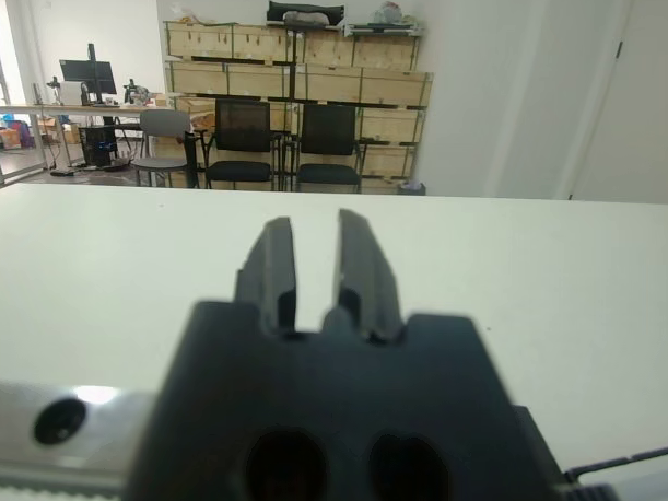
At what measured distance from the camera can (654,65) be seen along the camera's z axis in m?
1.507

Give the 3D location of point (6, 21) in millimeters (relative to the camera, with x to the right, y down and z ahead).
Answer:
(-3870, -2718, 3356)

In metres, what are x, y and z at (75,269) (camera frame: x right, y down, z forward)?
(-0.269, 0.020, 0.318)

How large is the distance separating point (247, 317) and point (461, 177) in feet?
8.799

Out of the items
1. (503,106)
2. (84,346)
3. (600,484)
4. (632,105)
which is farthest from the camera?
(503,106)

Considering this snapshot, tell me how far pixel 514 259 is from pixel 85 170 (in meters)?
4.290

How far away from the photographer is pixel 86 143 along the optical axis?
11.118 ft

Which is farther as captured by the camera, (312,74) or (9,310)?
(312,74)

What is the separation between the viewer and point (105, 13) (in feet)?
11.452

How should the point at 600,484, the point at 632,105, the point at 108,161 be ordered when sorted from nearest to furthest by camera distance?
the point at 600,484
the point at 632,105
the point at 108,161

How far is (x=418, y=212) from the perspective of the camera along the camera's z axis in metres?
0.580

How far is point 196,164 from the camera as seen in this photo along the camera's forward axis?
227.2 centimetres

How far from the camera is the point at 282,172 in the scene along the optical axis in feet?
8.478

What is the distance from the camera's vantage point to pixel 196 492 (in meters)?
0.037

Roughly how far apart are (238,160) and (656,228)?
2.370 meters

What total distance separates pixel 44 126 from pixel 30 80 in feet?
2.519

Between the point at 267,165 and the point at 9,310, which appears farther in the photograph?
the point at 267,165

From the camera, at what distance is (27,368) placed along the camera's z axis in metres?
0.200

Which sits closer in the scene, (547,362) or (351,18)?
(547,362)

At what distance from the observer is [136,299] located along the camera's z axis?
0.924ft

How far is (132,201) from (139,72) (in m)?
4.293

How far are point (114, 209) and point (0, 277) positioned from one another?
20.9 centimetres

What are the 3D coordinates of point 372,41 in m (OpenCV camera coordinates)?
(0.317, -1.749, 2.706)
